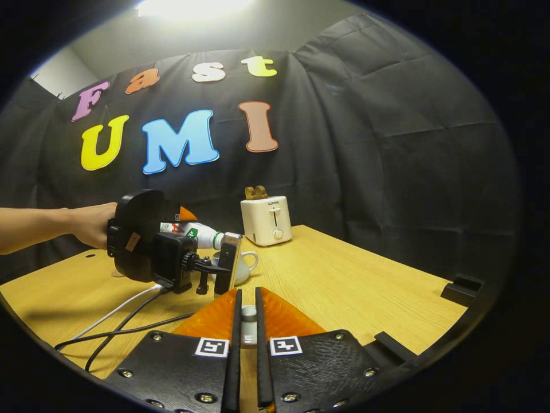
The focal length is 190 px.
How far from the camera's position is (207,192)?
74.2 centimetres

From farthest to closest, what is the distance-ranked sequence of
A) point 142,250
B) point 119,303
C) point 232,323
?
point 119,303 → point 142,250 → point 232,323

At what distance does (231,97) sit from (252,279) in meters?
0.94

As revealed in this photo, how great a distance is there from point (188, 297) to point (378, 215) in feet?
2.17

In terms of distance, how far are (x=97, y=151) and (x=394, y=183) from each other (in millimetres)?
1337

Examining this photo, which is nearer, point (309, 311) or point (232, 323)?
point (232, 323)

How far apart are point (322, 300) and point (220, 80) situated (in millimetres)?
1170

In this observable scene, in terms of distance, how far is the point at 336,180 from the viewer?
76.7 cm

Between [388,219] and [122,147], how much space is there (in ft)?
3.92

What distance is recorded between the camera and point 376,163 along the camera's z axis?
1.995 ft

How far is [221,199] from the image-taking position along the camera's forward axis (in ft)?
2.50

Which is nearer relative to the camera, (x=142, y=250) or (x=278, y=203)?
(x=142, y=250)

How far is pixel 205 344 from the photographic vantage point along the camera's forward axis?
0.06 metres

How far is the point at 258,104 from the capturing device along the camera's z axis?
2.683 ft

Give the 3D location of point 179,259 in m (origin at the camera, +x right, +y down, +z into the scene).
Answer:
(-0.095, 0.061, 0.159)

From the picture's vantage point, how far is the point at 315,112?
2.655 ft

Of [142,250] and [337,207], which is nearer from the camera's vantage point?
[142,250]

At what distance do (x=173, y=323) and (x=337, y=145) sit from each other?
0.86 metres

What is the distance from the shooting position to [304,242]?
1.880 ft

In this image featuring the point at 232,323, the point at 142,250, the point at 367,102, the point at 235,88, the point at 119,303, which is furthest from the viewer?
the point at 235,88

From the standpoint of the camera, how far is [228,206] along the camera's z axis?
0.77m

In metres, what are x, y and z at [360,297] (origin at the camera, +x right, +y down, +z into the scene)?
(0.126, 0.140, 0.206)

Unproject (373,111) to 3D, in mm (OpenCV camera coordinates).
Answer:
(417, -425, 564)
